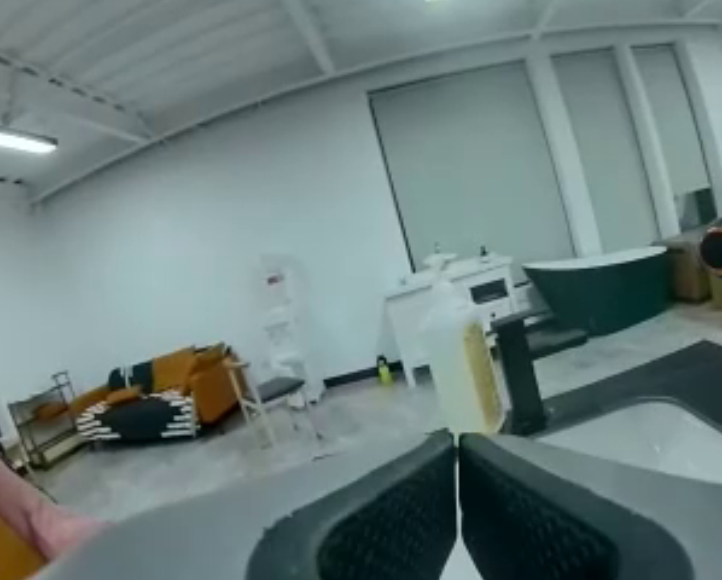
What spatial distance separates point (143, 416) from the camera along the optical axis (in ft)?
9.883

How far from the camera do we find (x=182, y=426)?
2906mm

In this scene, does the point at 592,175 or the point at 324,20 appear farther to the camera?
the point at 592,175

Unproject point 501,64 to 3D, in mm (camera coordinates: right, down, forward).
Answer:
(1206, -2099, 2824)

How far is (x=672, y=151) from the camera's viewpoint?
101.95 inches

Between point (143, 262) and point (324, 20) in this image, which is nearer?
point (324, 20)

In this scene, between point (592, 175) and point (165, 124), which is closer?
point (592, 175)

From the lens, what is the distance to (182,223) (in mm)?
3457

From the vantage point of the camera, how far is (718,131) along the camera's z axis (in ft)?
7.646

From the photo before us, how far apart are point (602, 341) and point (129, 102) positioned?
169.38 inches

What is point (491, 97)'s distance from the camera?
2897mm

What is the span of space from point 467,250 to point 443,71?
1662 mm

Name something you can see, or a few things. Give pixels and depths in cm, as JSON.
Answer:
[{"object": "soap bottle", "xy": [472, 378], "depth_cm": 50.7}, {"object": "black faucet", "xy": [522, 373], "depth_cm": 53.9}]

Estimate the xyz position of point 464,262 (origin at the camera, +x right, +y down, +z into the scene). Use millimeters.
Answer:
(862, -230, 2977)

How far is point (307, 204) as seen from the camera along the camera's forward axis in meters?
3.245

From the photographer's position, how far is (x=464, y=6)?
2.358 m

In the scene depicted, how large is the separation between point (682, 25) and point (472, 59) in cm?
237.1

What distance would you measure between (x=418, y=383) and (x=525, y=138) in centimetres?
234.3
